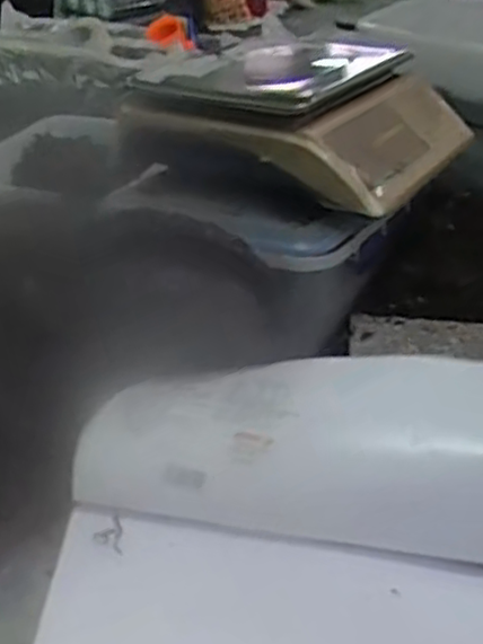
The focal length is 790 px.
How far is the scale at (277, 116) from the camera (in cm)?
96.0
